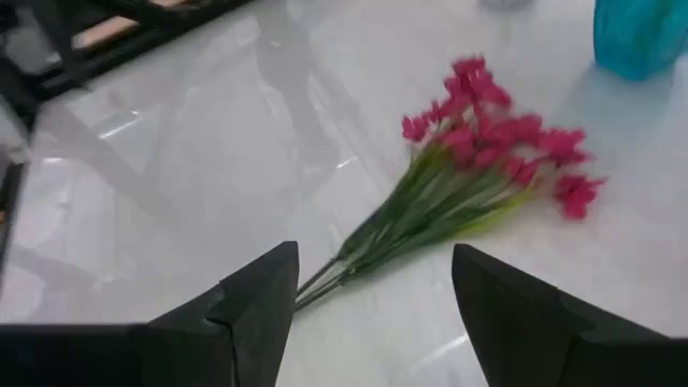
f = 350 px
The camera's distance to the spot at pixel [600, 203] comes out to 0.224m.
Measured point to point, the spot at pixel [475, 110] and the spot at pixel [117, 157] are 0.370m apart.
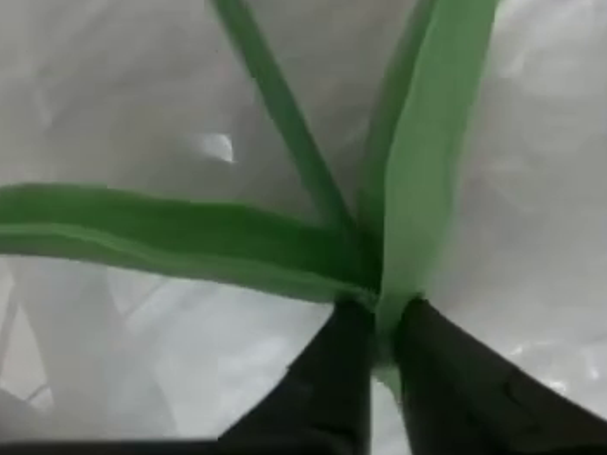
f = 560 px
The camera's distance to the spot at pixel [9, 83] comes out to 0.087m.
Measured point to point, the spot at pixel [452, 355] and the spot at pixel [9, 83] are 0.078m apart.
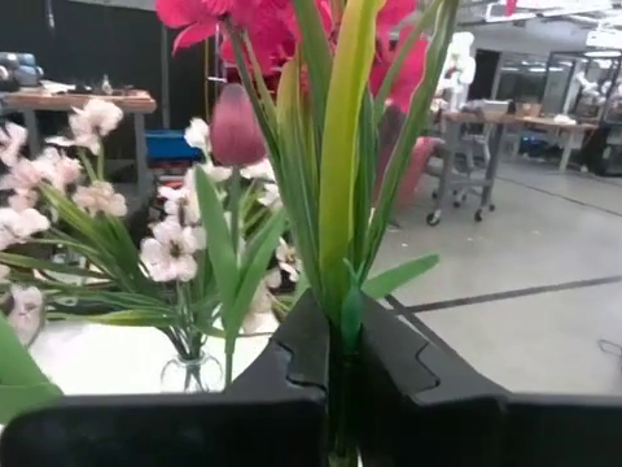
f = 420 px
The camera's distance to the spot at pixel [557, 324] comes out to 2.265m.
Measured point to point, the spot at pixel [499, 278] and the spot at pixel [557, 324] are 0.526m apart.
